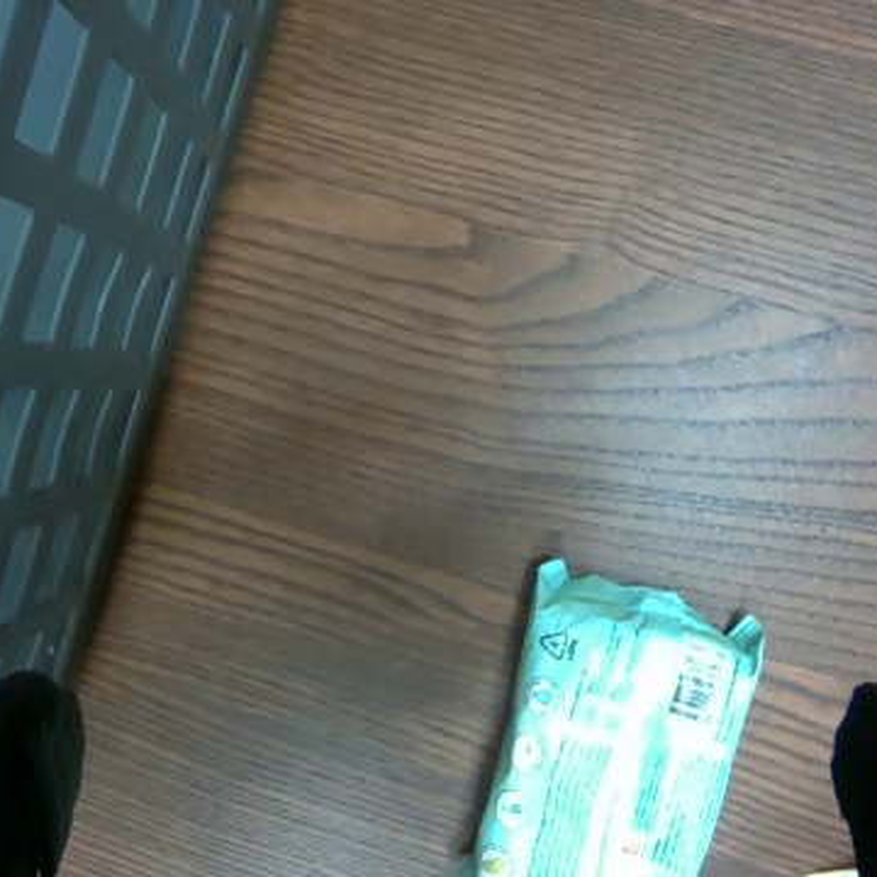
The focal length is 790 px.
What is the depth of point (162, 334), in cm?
26.1
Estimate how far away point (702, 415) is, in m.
0.278
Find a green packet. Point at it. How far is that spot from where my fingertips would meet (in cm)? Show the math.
Where the fingertips would meet: at (438, 719), depth ≈ 9.5 cm
Green packet: at (634, 678), depth ≈ 25.8 cm
Ahead = object depth - fingertip depth = 25.8 - 9.5 = 16.3 cm
Right of the fingertips ≈ 6.3 cm
Down from the fingertips ≈ 4.4 cm
Straight-line distance = √(ahead² + right² + down²) = √(16.3² + 6.3² + 4.4²) = 18.0 cm
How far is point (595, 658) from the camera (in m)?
0.260
